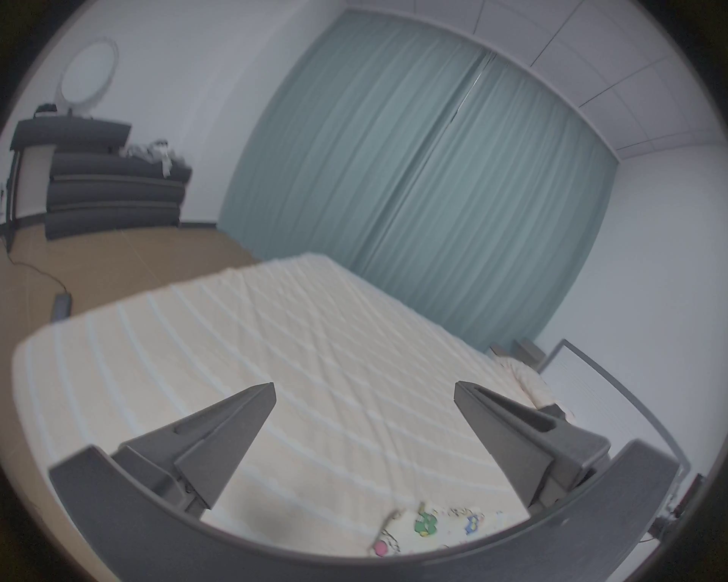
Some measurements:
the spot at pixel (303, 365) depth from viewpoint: 0.42 meters.
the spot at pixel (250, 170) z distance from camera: 1.51 meters.
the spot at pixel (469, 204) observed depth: 1.30 meters.
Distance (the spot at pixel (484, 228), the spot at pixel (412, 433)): 1.48 meters.
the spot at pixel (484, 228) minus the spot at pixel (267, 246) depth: -0.34 meters.
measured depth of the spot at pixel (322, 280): 0.92 meters.
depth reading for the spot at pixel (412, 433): 0.39 meters.
